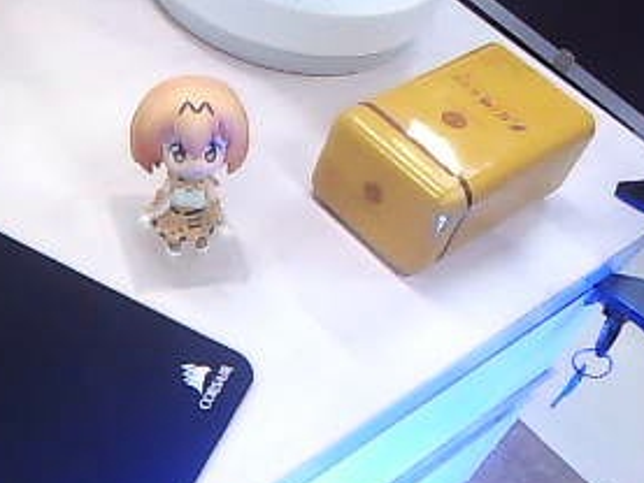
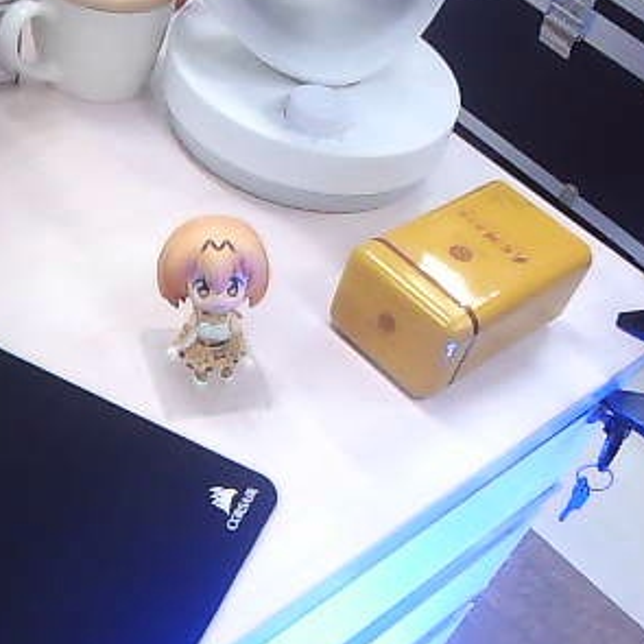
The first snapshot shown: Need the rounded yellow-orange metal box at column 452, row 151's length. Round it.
15 cm.
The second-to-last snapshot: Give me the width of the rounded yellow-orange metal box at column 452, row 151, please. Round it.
9 cm.
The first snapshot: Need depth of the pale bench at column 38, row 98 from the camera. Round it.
60 cm.
